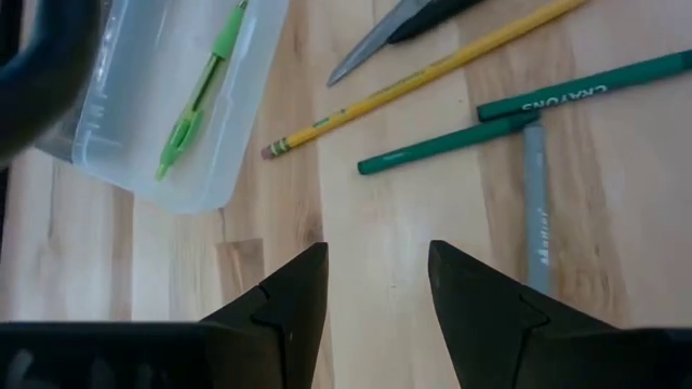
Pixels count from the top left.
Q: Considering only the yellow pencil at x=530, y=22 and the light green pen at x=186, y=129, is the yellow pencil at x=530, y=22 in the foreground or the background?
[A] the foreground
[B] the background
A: [A]
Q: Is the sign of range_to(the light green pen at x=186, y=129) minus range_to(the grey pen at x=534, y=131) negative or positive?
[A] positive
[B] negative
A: [A]
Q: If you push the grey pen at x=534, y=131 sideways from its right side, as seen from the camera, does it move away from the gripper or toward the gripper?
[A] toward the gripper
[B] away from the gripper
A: [A]
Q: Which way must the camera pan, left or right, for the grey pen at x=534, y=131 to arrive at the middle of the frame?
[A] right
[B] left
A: [A]
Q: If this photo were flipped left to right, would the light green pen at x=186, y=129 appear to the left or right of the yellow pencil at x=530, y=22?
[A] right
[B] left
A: [A]
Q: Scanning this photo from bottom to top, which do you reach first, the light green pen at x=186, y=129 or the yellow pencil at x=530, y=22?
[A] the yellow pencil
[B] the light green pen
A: [B]
